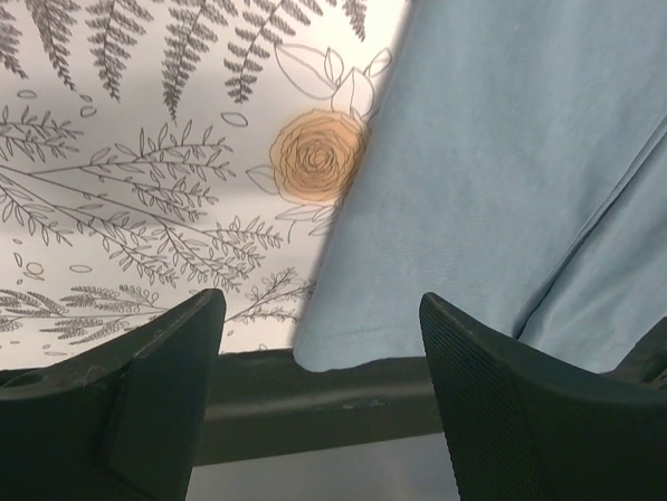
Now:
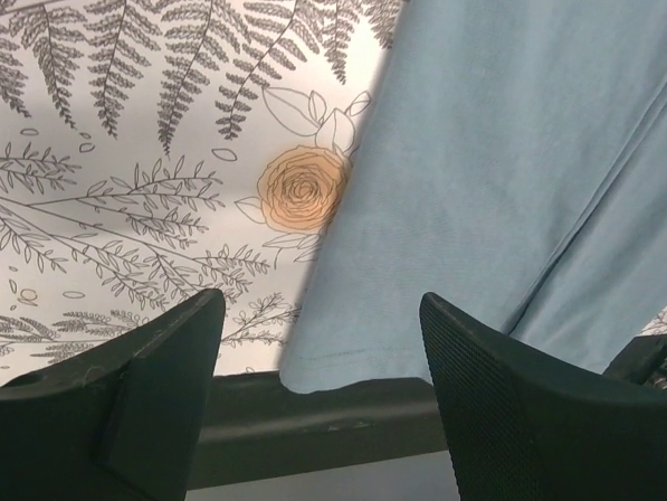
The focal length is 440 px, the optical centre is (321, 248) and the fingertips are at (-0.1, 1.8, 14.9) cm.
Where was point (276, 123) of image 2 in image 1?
[289, 84]
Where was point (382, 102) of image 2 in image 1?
[404, 60]
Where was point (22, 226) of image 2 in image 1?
[25, 196]
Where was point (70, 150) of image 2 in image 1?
[71, 114]
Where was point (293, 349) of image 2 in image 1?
[307, 326]
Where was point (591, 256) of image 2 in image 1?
[624, 231]
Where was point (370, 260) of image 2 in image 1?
[389, 234]
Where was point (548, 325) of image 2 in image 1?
[574, 303]
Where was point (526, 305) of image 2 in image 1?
[552, 282]
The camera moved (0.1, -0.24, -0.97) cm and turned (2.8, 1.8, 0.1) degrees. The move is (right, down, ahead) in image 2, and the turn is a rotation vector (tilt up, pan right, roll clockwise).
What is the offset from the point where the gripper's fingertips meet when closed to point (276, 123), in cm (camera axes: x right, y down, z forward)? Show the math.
Same point in image 1: (289, 84)
Lens distortion: small
Corrected for the turn = (289, 84) rotated by (-2.8, -1.8, -0.1) degrees = (275, 108)
Shift in y = 108 - 123 = -15 px
Pixels from centre = 108 - 248 = -140 px
Depth = (focal length * move down - pixels from centre * move ahead) / shift = (440 * (-0.24) - (-140) * (-0.97)) / (-15) = (-105.6 - 135.8) / (-15) = -241.4 / (-15) = 16.1 cm
Right of the camera = (x - centre x) * depth / focal length = (276 - 321) * 16.1 / 440 = -1.6 cm
Down from the camera = (y - centre y) * depth / focal length = (123 - 248) * 16.1 / 440 = -4.6 cm
Offset = (right, down, depth) - fingertips = (-1.6, -4.6, 16.1) - (-0.1, 1.8, 14.9) = (-1.5, -6.4, 1.2) cm
Between the fingers? no
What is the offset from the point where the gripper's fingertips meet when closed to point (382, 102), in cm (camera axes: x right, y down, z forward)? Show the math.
Same point in image 1: (404, 60)
Lens distortion: small
Corrected for the turn = (404, 60) rotated by (-2.8, -1.8, -0.1) degrees = (388, 86)
Shift in y = 86 - 102 = -16 px
Pixels from centre = 86 - 248 = -162 px
Depth = (focal length * move down - pixels from centre * move ahead) / shift = (440 * (-0.24) - (-162) * (-0.97)) / (-16) = (-105.6 - 157.14) / (-16) = -262.74 / (-16) = 16.4 cm
Right of the camera = (x - centre x) * depth / focal length = (382 - 321) * 16.4 / 440 = 2.3 cm
Down from the camera = (y - centre y) * depth / focal length = (102 - 248) * 16.4 / 440 = -5.4 cm
Offset = (right, down, depth) - fingertips = (2.3, -5.4, 16.4) - (-0.1, 1.8, 14.9) = (2.4, -7.2, 1.5) cm
Between the fingers? no
